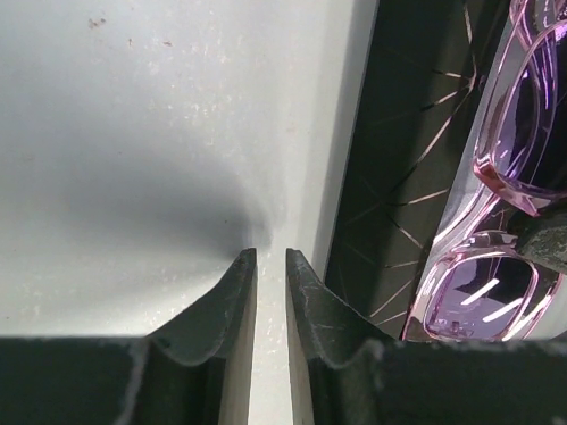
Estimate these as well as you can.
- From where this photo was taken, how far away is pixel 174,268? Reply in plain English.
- The depth of pixel 174,268 is 133 mm.
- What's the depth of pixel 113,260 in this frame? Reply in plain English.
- The estimated depth of pixel 113,260 from the camera is 119 mm.
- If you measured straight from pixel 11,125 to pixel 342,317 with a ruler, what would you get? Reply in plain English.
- Measured point to point, pixel 11,125 and pixel 342,317 are 78 mm apart.
